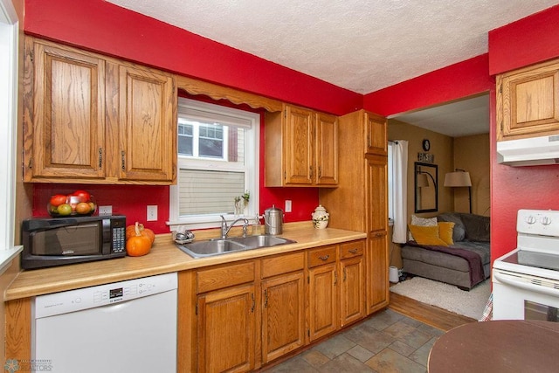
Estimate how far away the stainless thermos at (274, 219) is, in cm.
253.5
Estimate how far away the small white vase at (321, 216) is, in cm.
294.3
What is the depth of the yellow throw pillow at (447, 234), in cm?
414.1
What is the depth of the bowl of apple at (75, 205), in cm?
154.6
